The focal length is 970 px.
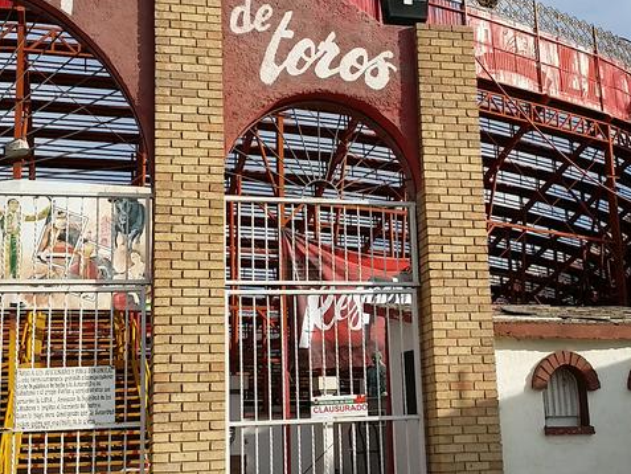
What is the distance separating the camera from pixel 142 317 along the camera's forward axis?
813cm

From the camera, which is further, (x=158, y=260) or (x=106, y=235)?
(x=106, y=235)

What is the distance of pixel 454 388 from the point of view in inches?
339

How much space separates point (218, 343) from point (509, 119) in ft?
54.9

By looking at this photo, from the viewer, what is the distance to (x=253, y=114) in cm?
876

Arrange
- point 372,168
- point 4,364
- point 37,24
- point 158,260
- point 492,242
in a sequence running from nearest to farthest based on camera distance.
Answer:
1. point 158,260
2. point 4,364
3. point 37,24
4. point 372,168
5. point 492,242

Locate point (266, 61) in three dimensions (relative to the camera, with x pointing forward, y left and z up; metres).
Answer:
(8.88, 0.45, 1.60)

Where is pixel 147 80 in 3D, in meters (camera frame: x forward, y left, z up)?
(8.54, 1.47, 1.37)

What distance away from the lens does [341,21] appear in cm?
914

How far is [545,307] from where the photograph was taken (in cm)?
1386

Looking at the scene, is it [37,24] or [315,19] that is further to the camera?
[37,24]

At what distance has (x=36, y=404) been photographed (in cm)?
794

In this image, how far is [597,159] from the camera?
1091 inches

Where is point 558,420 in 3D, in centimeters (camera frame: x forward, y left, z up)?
(1160, -294, -222)

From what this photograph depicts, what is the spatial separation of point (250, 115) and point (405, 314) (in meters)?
3.57

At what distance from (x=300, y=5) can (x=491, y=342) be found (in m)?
3.59

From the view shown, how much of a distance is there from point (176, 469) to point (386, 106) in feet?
12.4

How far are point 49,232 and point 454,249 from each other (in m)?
3.63

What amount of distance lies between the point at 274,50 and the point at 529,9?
1800 centimetres

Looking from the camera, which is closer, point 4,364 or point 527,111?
point 4,364

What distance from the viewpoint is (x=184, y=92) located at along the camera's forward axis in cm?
848

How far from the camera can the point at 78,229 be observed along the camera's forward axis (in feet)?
29.5

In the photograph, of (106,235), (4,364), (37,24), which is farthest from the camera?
(37,24)
